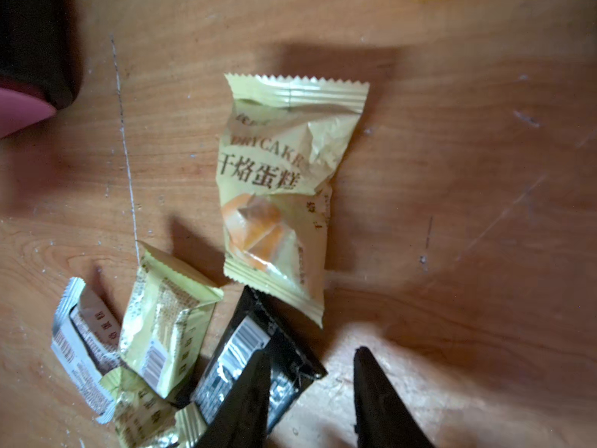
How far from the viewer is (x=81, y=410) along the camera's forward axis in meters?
0.218

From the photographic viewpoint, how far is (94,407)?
18.0 centimetres

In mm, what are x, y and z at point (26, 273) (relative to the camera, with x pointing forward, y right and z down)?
(241, -242, 41)

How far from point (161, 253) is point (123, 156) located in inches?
2.77

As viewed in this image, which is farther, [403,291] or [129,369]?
[129,369]

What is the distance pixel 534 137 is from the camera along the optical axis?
7.7 centimetres

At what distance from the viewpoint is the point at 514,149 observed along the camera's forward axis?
0.080 metres

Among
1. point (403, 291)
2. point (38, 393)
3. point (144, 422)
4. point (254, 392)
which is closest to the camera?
point (254, 392)

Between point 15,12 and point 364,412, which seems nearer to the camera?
point 364,412

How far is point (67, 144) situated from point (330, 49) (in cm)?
20.5

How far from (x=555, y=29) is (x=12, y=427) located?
1.612 ft

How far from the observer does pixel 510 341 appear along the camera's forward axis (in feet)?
0.278

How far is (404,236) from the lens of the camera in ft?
0.318

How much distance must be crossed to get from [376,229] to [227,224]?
57 mm

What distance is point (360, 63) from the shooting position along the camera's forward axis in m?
0.099

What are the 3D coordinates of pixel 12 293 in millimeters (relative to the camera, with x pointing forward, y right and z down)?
(256, -269, 61)

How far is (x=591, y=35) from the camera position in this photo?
0.227 feet
